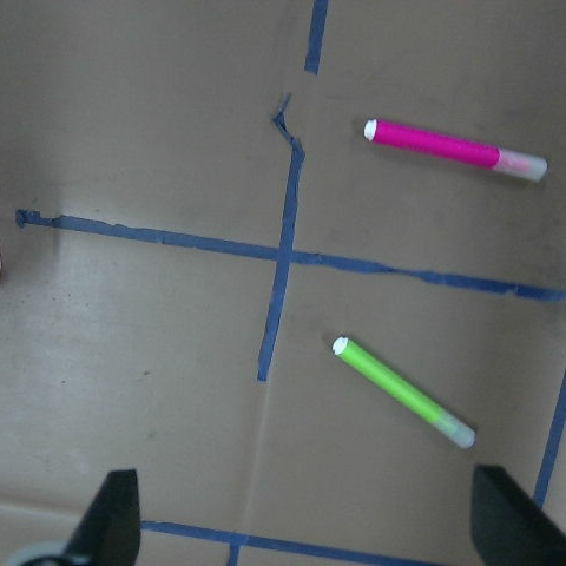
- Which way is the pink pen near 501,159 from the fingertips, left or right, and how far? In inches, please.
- right: 6.4 in
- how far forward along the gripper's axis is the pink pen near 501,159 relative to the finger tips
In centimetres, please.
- about 24.8 cm
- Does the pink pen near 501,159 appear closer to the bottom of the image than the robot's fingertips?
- no
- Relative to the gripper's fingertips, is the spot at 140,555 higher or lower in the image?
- lower
